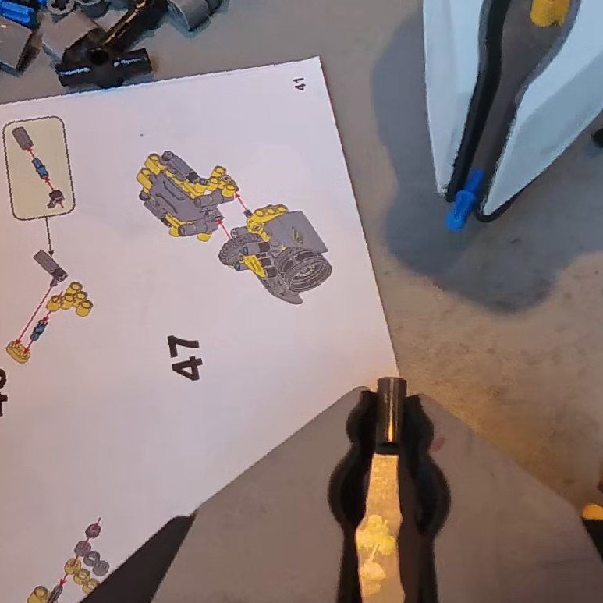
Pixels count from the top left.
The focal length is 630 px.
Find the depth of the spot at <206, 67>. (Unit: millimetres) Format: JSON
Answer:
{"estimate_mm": 203}
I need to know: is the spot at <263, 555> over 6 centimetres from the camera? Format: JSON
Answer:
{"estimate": true}
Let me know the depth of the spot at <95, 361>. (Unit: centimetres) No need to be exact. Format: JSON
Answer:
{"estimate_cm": 16}
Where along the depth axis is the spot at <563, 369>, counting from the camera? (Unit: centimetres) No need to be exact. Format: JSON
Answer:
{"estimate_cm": 15}
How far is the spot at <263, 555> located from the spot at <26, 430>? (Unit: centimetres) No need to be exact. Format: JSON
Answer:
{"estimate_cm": 9}
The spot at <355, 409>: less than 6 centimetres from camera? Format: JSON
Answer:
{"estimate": false}
